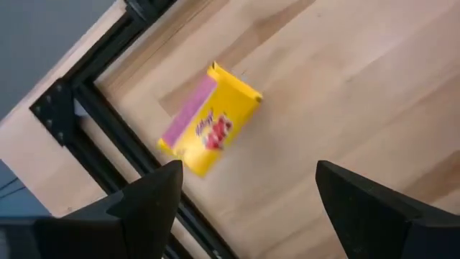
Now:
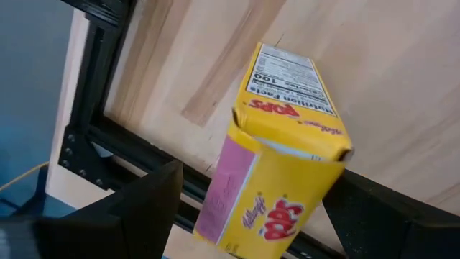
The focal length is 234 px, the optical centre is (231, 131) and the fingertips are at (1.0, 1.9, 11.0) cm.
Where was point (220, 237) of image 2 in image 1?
[177, 140]
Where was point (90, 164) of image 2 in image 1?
[62, 117]
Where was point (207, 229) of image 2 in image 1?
[172, 135]
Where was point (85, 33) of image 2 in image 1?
[116, 19]
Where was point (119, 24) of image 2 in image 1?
[146, 20]
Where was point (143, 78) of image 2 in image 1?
[141, 66]
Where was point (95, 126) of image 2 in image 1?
[85, 85]
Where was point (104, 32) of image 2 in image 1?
[132, 22]
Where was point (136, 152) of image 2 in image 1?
[109, 119]
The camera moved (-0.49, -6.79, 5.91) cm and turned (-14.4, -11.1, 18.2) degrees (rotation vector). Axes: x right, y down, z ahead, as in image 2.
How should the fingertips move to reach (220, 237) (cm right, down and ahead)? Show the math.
Match in image 1: (177, 140)
Lens distortion: small
Corrected for the turn = (177, 140) rotated by (14.4, 11.1, -18.2) degrees = (218, 91)
Parallax in y = 91 - 237 = -146 px
Pixels from centre = 91 - 131 = -40 px
Depth = (focal length * move down - pixels from centre * move ahead) / parallax = (234 * (-6.79) - (-40) * 5.91) / (-146) = (-1588.86 - (-236.4)) / (-146) = -1352.46 / (-146) = 9.3 cm
Right of the camera = (x - centre x) * depth / focal length = (220 - 231) * 9.3 / 234 = -0.4 cm
Down from the camera = (y - centre y) * depth / focal length = (237 - 131) * 9.3 / 234 = 4.2 cm
Offset = (right, down, depth) - fingertips = (-0.4, 4.2, 9.3) - (1.0, 1.9, 11.0) = (-1.4, 2.3, -1.7) cm
Would the fingertips close on that exact spot? maybe
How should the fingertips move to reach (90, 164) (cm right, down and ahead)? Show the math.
Match in image 1: (62, 117)
Lens distortion: small
Corrected for the turn = (62, 117) rotated by (14.4, 11.1, -18.2) degrees = (115, 105)
Parallax in y = 105 - 164 = -59 px
Pixels from centre = 105 - 131 = -26 px
Depth = (focal length * move down - pixels from centre * move ahead) / parallax = (234 * (-6.79) - (-26) * 5.91) / (-59) = (-1588.86 - (-153.66)) / (-59) = -1435.2 / (-59) = 24.3 cm
Right of the camera = (x - centre x) * depth / focal length = (90 - 231) * 24.3 / 234 = -14.6 cm
Down from the camera = (y - centre y) * depth / focal length = (164 - 131) * 24.3 / 234 = 3.4 cm
Offset = (right, down, depth) - fingertips = (-14.6, 3.4, 24.3) - (1.0, 1.9, 11.0) = (-15.6, 1.5, 13.3) cm
Would the fingertips close on that exact spot? no
